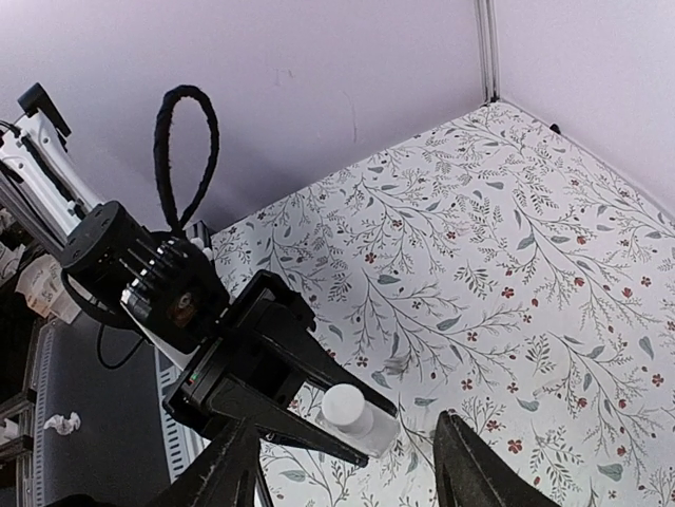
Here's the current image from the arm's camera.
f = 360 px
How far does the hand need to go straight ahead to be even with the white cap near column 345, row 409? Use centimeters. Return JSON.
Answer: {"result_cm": 2.4}
